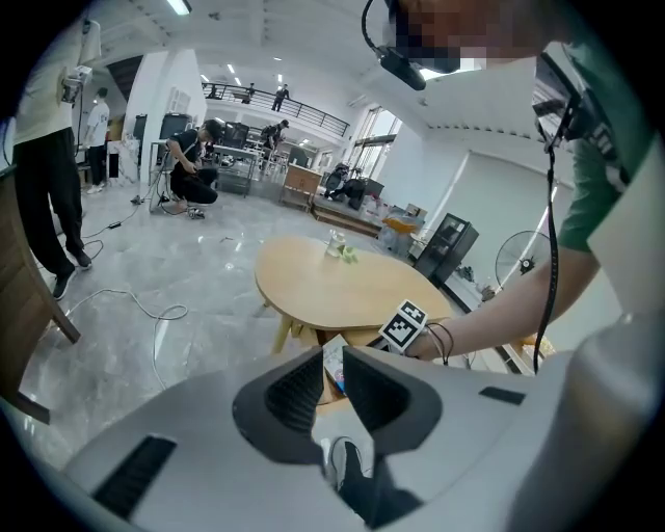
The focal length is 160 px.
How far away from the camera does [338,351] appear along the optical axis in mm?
379

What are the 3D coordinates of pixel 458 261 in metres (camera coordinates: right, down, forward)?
(1.851, -0.070, 1.869)

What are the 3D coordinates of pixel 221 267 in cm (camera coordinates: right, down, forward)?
(-76.3, 0.9, 99.3)

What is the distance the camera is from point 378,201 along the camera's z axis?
3457mm

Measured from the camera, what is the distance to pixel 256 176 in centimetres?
287.3

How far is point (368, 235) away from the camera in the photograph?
129.37 inches

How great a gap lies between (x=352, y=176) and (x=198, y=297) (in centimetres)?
484.1

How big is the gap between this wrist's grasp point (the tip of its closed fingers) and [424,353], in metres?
0.274

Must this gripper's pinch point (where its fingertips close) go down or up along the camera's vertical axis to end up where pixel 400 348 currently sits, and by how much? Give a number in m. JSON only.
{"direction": "down", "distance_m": 0.108}

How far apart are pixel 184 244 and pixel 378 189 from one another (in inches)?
156.45

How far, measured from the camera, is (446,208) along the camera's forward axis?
8.480ft

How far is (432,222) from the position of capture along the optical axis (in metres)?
2.782

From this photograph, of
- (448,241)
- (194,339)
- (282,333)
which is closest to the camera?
(282,333)

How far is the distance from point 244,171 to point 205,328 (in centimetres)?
300.7

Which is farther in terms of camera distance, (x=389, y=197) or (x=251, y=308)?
(x=389, y=197)

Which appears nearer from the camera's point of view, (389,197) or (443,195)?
(443,195)

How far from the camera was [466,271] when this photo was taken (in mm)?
2043

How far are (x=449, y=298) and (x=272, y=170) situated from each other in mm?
4727

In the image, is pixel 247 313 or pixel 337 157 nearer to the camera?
pixel 247 313

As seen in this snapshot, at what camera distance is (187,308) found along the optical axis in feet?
2.163

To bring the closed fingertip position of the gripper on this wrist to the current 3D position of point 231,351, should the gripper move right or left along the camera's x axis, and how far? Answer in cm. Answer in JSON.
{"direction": "left", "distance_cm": 46.5}

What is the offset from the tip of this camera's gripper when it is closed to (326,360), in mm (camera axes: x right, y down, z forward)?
(-14, 188, 258)

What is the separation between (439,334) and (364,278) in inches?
14.67

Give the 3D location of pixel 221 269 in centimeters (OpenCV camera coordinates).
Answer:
(-75.4, 2.4, 98.1)

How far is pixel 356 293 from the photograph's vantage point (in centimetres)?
52.2

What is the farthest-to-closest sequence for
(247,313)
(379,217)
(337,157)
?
(337,157), (379,217), (247,313)

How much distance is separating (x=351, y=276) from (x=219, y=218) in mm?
1735
